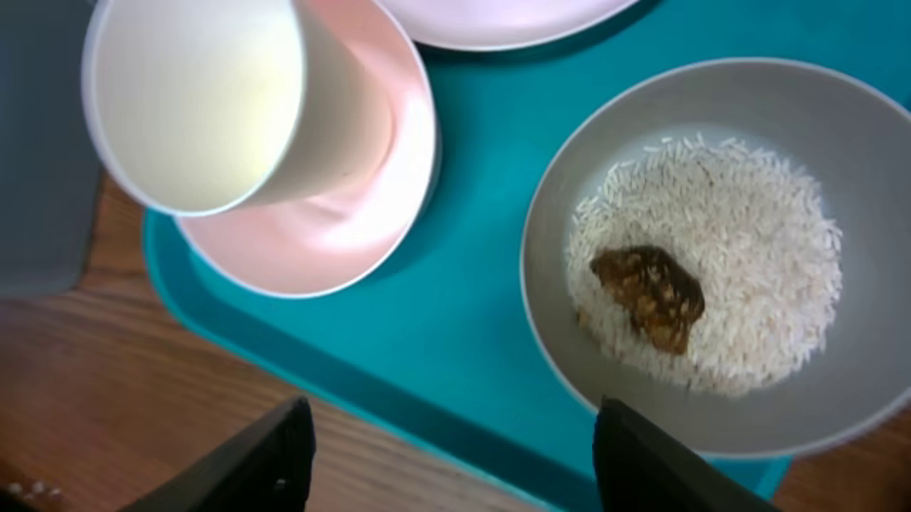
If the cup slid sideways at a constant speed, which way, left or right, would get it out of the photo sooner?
left
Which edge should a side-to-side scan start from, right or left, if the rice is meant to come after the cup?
left
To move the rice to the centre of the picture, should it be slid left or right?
left
